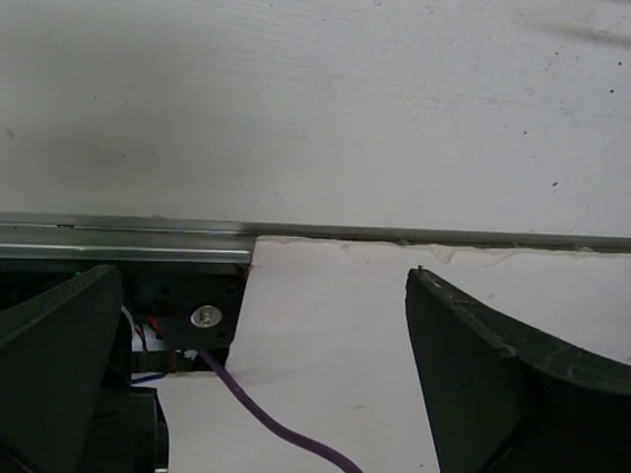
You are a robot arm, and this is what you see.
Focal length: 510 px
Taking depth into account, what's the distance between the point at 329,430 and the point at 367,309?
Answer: 156 mm.
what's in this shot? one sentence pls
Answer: Two dark gripper fingers reach in over off-white surfaces split by a metallic strip, with a purple cable and some thin wires near a dark opening at lower left.
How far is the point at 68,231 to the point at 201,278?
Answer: 82 mm.
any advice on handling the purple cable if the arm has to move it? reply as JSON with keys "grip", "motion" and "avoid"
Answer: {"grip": "light pinch on the cable jacket", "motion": "slow, leaving slack", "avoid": "yanking it or snagging the thin wires nearby"}
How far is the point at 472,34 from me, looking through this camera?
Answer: 269 mm.
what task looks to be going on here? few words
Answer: Unclear, nothing being gripped
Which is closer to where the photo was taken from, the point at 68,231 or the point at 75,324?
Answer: The point at 75,324.
